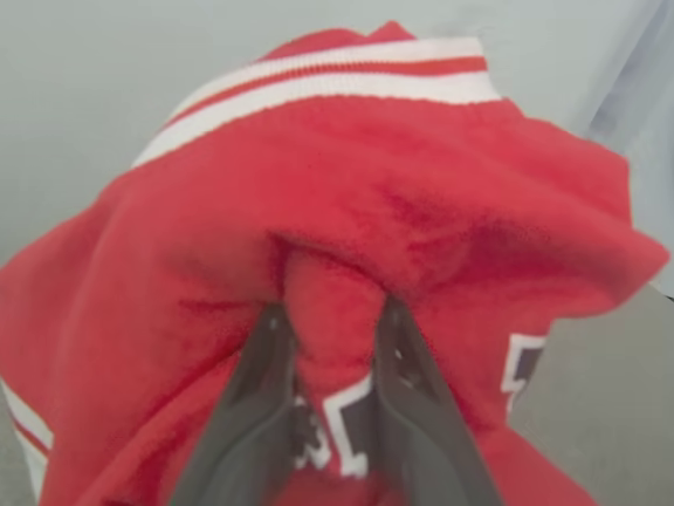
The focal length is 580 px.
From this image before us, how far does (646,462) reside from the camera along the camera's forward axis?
0.363 meters

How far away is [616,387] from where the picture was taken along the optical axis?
41.5cm

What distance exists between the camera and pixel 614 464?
35.2cm

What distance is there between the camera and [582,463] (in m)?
0.346

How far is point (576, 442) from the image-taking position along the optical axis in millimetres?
358
